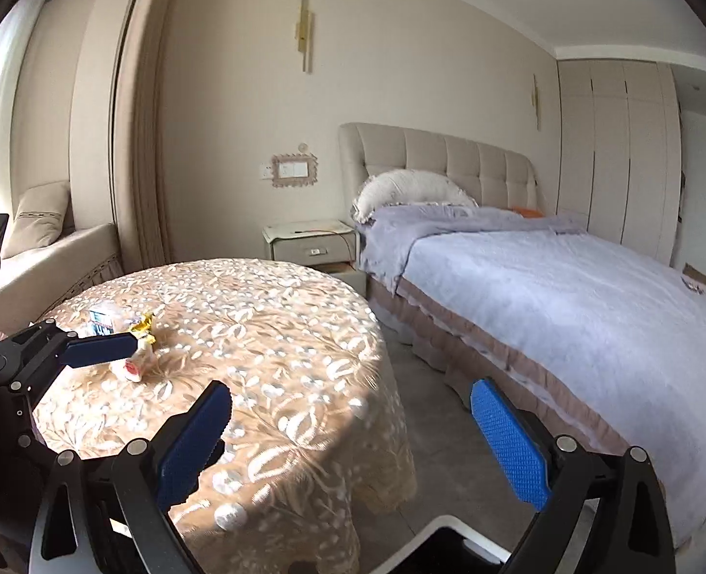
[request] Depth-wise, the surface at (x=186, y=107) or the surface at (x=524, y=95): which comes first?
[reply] surface at (x=186, y=107)
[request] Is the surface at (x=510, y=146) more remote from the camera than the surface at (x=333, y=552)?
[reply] Yes.
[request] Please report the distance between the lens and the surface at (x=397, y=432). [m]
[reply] 0.36
